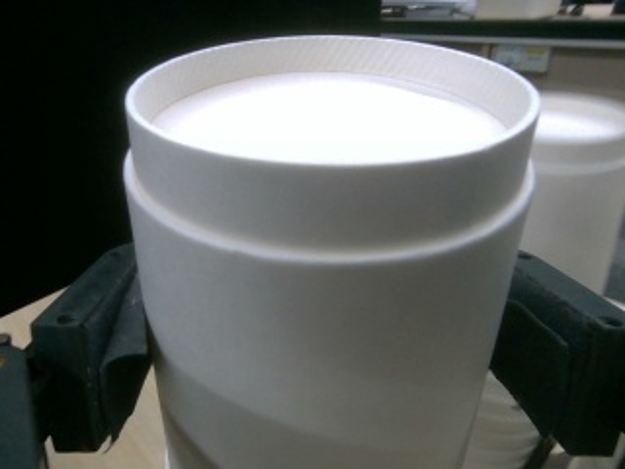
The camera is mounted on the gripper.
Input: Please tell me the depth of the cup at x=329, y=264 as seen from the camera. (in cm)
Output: It's 4.8 cm away.
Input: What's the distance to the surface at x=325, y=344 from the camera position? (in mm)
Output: It's about 54 mm away.
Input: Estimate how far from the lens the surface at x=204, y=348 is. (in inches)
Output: About 2.3 in from the camera.
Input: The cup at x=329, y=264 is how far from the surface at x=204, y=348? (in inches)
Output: It comes to 0.9 in.
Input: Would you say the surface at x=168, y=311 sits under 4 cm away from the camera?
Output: nope
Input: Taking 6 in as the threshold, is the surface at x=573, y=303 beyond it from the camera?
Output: nope
